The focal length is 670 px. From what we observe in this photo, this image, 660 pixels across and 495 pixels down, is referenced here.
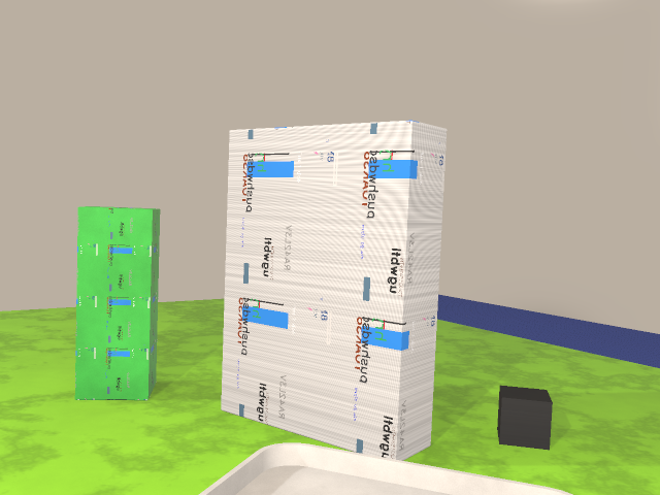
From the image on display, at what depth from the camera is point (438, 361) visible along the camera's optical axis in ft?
3.044

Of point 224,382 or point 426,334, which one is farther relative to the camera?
point 224,382

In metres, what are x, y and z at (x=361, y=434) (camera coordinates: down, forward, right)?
(0.158, 0.565, 0.026)

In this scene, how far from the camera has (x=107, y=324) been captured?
2.215 feet

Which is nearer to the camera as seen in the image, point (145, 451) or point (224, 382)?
point (145, 451)

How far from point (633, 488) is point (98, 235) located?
0.529 meters

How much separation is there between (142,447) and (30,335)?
0.505 meters

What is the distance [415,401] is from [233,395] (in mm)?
190

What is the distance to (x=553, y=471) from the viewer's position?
55.0 centimetres

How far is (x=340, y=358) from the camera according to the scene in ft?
1.889

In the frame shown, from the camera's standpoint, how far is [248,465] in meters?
0.486

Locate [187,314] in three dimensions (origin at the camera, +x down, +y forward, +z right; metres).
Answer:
(0.122, 1.218, -0.263)

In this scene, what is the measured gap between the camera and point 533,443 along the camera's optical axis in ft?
1.976

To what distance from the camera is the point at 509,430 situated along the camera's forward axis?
60.6 cm

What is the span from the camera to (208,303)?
53.19 inches

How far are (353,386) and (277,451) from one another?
0.087m

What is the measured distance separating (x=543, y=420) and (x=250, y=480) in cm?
27.2

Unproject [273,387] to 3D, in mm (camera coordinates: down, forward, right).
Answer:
(131, 622, -53)

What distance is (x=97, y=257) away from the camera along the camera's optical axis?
26.35 inches

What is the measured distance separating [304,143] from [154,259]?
0.221 m
